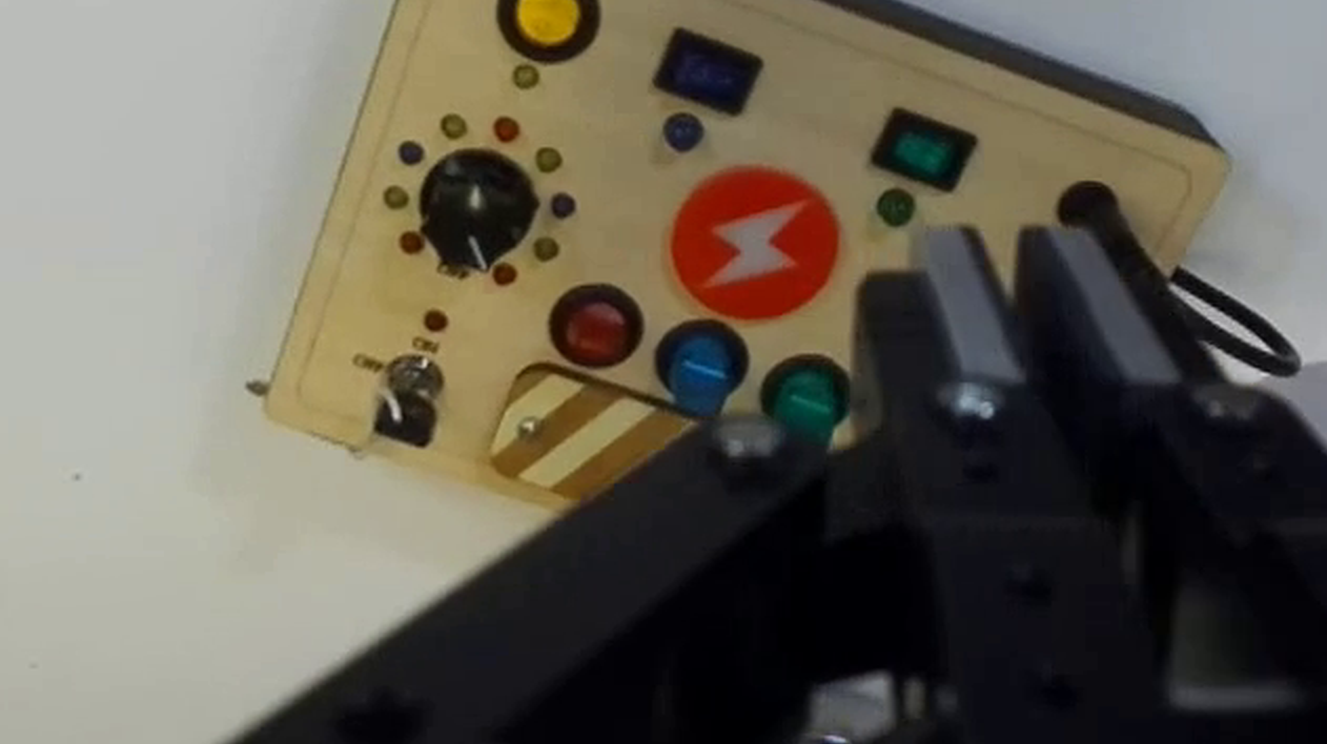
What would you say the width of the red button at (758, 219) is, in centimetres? 3.9 centimetres.
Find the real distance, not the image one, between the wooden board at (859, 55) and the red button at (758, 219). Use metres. 0.046 metres.
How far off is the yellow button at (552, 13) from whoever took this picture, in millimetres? 339 millimetres.
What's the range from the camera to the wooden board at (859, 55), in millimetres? 346 millimetres.
